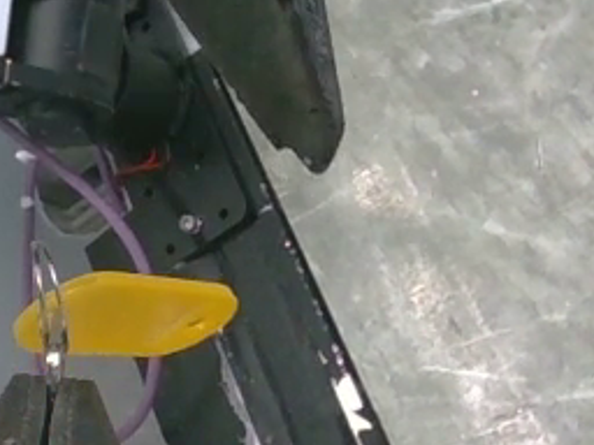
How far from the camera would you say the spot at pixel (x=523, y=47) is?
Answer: Approximately 52.5 cm.
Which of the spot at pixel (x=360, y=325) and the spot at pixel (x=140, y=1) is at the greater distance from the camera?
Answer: The spot at pixel (x=140, y=1), I'd say.
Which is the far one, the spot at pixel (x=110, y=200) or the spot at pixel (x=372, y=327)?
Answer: The spot at pixel (x=110, y=200), I'd say.
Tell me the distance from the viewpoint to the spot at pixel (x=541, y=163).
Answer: I'd say 51.0 cm.
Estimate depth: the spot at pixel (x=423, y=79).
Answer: The depth is 54.7 cm.
